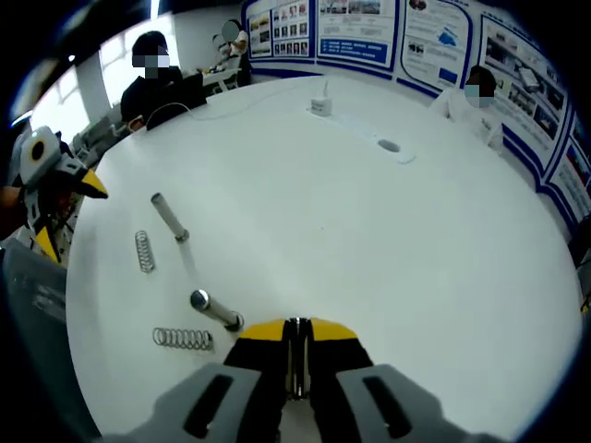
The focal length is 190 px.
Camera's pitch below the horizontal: 51°
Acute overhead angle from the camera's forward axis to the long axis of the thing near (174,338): 83°
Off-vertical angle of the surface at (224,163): 90°
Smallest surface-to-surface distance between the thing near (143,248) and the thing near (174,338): 6.0 centimeters
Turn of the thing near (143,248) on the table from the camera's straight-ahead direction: 34°
